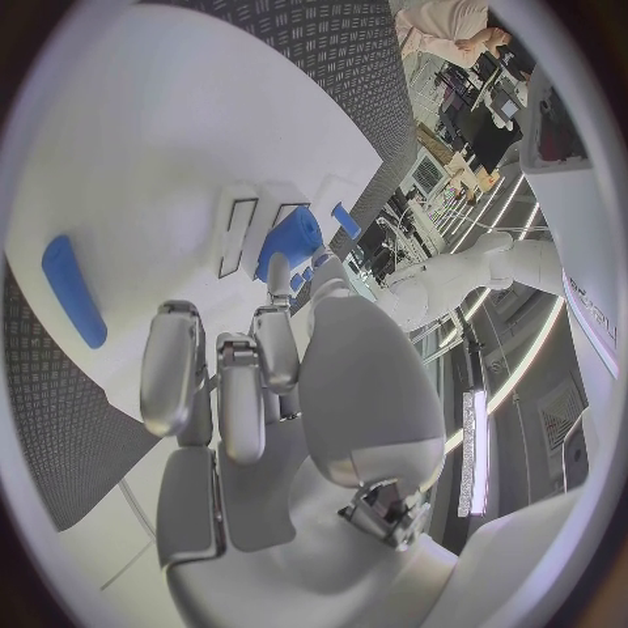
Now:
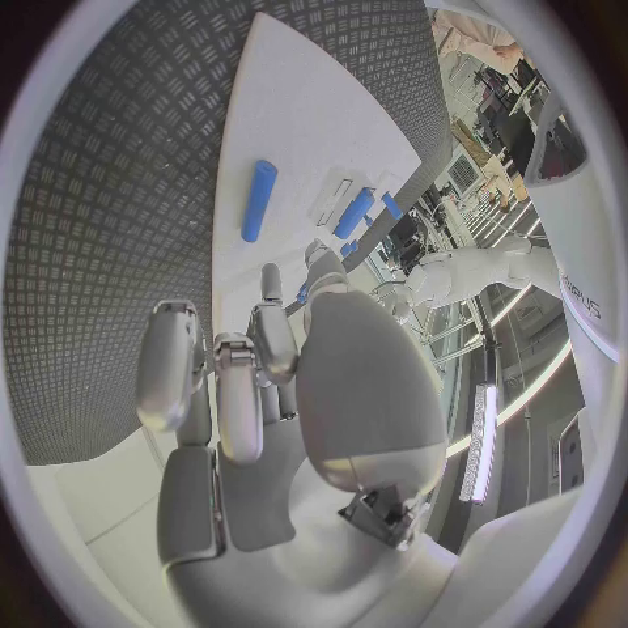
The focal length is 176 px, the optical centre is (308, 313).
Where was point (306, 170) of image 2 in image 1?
[160, 207]
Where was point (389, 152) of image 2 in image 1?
[328, 146]
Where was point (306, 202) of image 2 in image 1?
[191, 249]
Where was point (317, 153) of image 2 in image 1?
[167, 173]
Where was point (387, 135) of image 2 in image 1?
[319, 117]
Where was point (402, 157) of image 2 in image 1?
[353, 154]
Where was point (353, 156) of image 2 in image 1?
[256, 158]
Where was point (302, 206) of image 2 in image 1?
[186, 256]
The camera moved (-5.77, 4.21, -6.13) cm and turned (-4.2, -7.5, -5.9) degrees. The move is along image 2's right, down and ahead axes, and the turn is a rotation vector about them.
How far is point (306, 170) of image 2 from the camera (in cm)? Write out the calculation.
In image 1: (160, 207)
Lens distortion: too large to triangulate
Depth ≈ 12.9 cm
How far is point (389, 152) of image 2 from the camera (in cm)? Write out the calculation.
In image 1: (328, 146)
Lens distortion: too large to triangulate
Depth ≈ 17.8 cm
